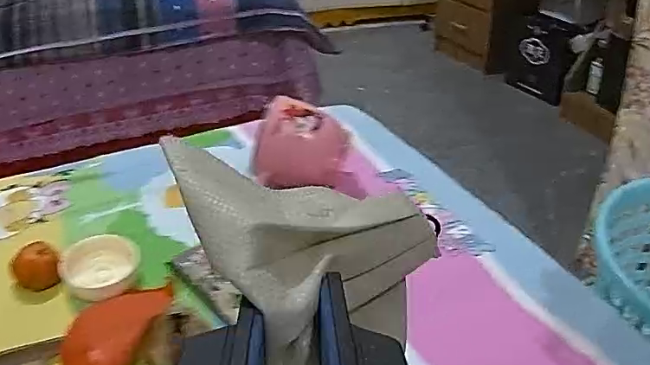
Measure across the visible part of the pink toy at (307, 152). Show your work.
True span ~ 7.7 cm
Edge pixels: (258, 135), (341, 164)
Apparent span = sqrt((341 - 258)**2 + (164 - 135)**2) = 88 px
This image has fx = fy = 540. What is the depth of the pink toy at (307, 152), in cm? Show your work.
Distance from the camera = focal length * true span / apparent span = 540 * 7.7 / 88 = 47.2 cm
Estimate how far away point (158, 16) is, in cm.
111.5
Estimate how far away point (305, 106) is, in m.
0.474
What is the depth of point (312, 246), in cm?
12.2
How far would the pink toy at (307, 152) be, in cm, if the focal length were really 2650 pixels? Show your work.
Distance from the camera = focal length * true span / apparent span = 2650 * 7.7 / 88 = 231.9 cm
